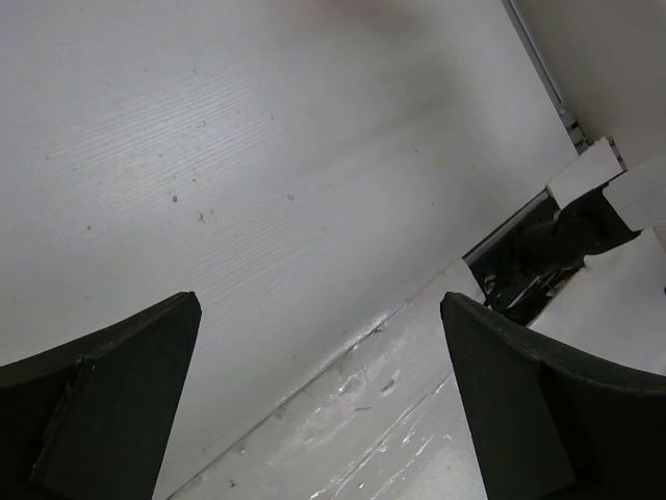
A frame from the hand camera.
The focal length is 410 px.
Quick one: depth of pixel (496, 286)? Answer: Close to 50.4 centimetres.
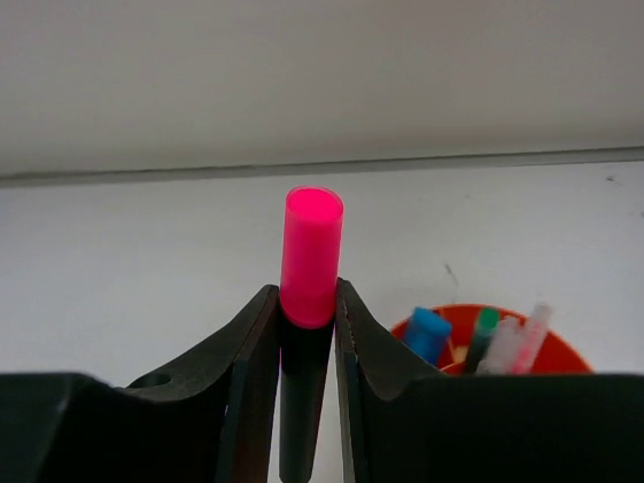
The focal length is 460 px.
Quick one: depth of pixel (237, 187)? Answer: Close to 50.8 centimetres.
